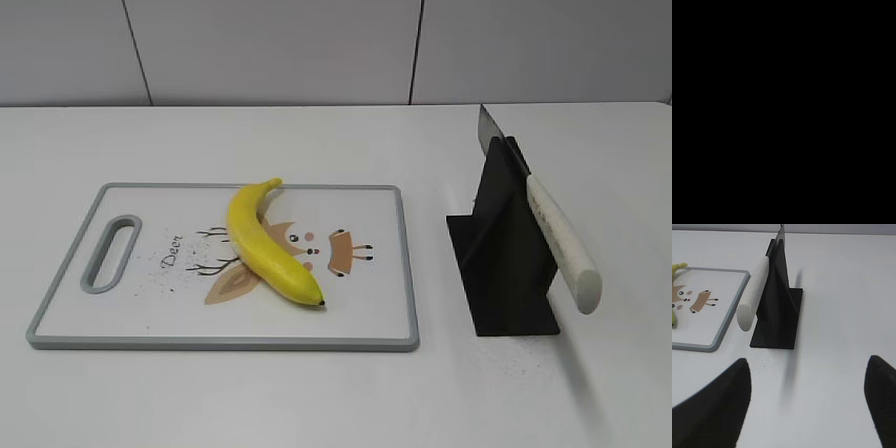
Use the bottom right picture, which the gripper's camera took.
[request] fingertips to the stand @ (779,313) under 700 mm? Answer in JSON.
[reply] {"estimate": true}
